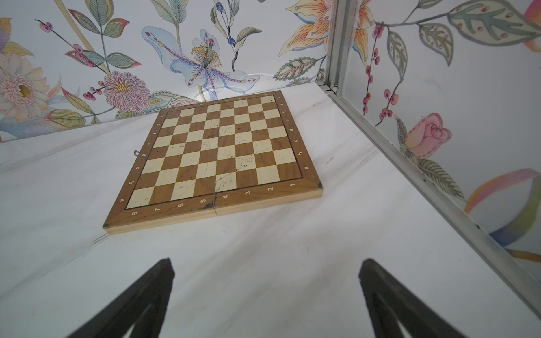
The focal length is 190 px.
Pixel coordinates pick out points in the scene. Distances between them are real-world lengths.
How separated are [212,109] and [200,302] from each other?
29.1cm

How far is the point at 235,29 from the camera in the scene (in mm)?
387

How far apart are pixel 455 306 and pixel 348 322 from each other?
0.08 m

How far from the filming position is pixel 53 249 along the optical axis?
204 millimetres

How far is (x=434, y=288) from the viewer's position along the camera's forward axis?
0.535 feet

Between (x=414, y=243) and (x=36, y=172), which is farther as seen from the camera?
(x=36, y=172)

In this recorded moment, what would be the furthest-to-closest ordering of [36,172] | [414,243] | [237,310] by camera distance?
[36,172], [414,243], [237,310]

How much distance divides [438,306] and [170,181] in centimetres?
28.1

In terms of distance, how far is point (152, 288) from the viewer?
82 mm

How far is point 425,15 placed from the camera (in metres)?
0.26

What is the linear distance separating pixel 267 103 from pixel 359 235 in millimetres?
257

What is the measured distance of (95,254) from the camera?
0.20m

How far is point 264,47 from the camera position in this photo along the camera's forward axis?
0.42 m

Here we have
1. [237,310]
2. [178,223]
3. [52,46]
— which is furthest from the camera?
[52,46]

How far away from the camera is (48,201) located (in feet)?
0.82

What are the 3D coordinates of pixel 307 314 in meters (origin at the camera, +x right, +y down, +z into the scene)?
(0.028, 0.106, 0.156)

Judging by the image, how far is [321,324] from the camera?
15.2 cm

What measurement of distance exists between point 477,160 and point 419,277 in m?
0.17

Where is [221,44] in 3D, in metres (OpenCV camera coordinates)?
(-0.105, -0.246, 0.399)

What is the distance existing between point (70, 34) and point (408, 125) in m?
0.61

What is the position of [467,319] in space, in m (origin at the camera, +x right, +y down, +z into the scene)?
(0.143, 0.102, 0.150)

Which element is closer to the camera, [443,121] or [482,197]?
[482,197]

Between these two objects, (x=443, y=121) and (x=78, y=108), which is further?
(x=78, y=108)
